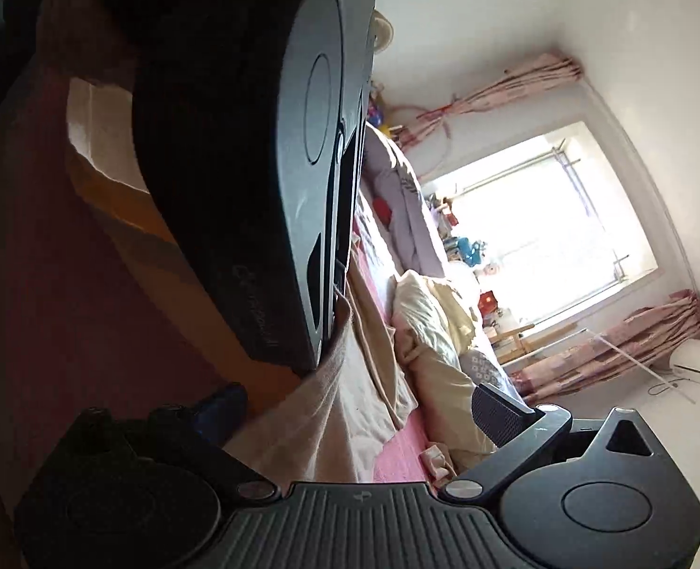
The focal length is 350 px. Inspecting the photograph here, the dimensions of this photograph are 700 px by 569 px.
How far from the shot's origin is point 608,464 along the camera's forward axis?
0.166 feet

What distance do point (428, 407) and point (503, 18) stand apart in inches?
107.58

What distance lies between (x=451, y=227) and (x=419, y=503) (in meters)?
3.245

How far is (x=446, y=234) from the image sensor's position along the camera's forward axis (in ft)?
10.076

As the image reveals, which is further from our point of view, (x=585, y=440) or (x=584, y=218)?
(x=584, y=218)

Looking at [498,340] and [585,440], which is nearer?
[585,440]

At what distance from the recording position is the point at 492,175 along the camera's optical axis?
314.9 centimetres

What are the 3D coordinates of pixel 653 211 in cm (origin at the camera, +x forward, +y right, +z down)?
(208.5, 251.4, -65.8)

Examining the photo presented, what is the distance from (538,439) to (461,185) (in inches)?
133.23

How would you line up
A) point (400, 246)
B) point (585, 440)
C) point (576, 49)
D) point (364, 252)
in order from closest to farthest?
point (585, 440) → point (364, 252) → point (400, 246) → point (576, 49)

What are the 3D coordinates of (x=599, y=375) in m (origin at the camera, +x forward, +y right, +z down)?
(1.955, 1.735, 0.617)

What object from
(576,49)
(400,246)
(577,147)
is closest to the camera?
(400,246)

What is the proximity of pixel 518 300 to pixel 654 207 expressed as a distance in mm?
1565

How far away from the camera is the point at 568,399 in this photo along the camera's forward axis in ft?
6.818

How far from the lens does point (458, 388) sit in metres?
0.603

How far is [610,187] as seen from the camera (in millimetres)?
2407

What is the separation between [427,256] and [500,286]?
7.127 ft

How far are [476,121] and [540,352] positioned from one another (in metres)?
1.886

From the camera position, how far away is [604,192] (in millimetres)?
2534

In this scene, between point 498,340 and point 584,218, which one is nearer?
point 498,340

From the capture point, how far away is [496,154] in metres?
2.587

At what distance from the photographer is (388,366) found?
1.299 ft

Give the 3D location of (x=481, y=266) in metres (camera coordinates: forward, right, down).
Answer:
(3.137, 1.219, -0.178)
